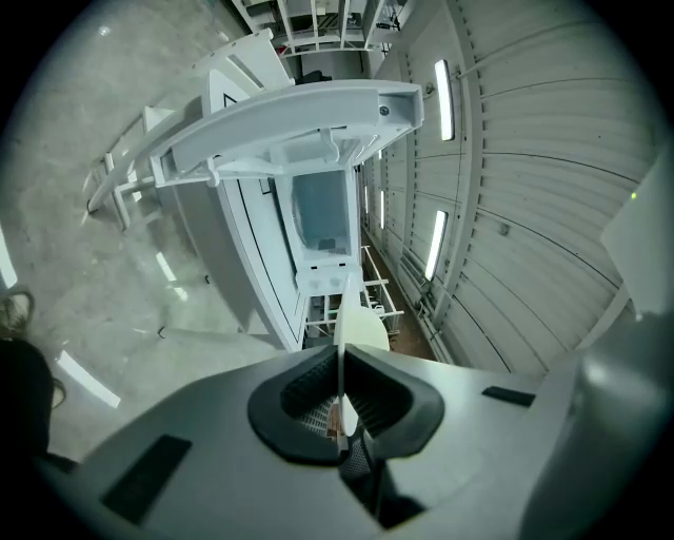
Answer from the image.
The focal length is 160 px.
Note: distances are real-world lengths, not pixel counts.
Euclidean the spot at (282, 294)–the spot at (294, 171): 0.361 m
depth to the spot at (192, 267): 0.842 m
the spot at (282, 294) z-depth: 0.468 m
